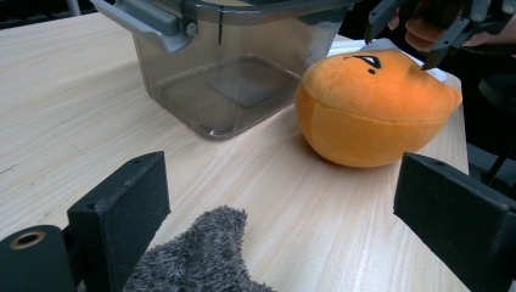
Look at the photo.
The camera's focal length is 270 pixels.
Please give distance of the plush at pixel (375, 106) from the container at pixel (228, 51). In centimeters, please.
My estimate is 11.9 cm.
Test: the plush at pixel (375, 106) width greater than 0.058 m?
yes
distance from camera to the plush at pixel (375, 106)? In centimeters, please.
Somewhere near 20.3 cm.
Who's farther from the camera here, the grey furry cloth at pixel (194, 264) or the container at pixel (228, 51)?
The container sits farther back.
